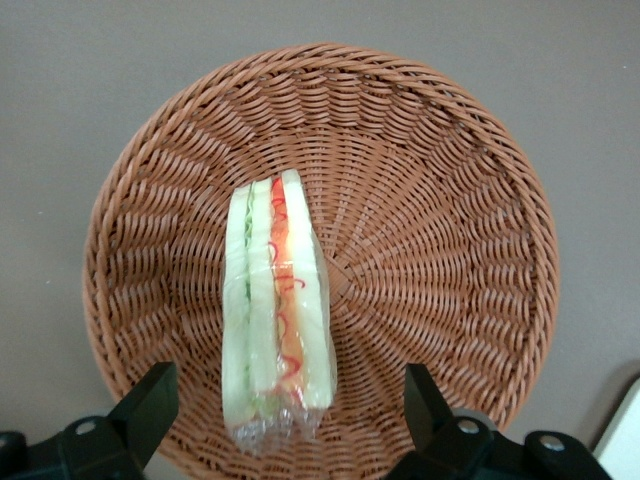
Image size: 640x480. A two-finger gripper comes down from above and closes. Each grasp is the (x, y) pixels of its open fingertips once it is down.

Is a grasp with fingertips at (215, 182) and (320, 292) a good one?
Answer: No

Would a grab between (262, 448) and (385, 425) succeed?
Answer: No

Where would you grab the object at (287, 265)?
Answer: [[205, 378], [352, 317]]

